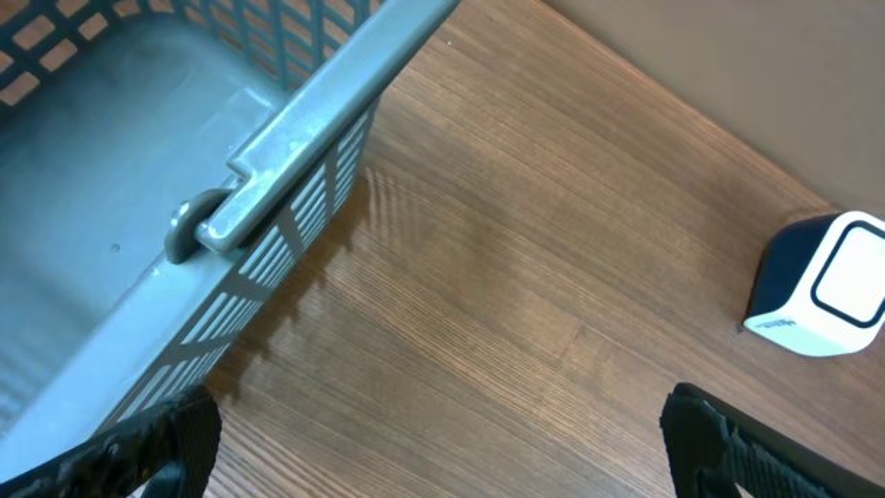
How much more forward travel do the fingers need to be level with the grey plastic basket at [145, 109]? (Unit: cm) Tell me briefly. About 30.0 cm.
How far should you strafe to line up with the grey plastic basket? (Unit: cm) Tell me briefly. Around 23.9 cm to the left.
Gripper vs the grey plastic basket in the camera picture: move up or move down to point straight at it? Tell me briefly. The gripper should go up.
